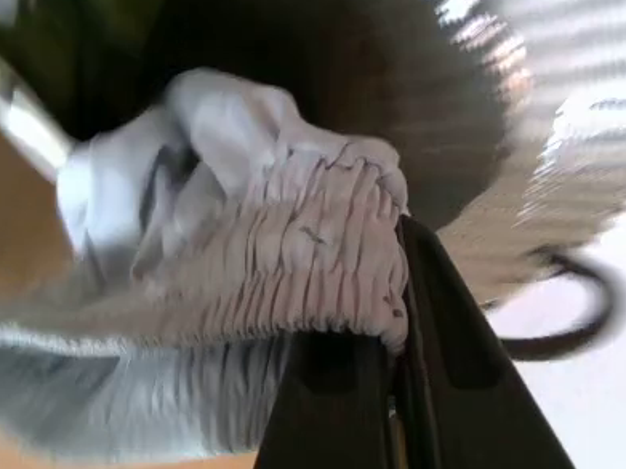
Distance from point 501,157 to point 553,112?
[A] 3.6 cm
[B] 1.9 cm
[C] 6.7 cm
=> [C] 6.7 cm
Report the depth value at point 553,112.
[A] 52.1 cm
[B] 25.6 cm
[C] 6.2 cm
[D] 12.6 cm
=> [A] 52.1 cm
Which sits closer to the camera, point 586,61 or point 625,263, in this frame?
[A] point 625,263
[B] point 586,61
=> [B] point 586,61
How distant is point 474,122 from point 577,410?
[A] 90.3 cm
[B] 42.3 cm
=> [B] 42.3 cm
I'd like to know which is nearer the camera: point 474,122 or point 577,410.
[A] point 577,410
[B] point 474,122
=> [B] point 474,122
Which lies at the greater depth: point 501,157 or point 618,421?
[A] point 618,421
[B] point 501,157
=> [A] point 618,421
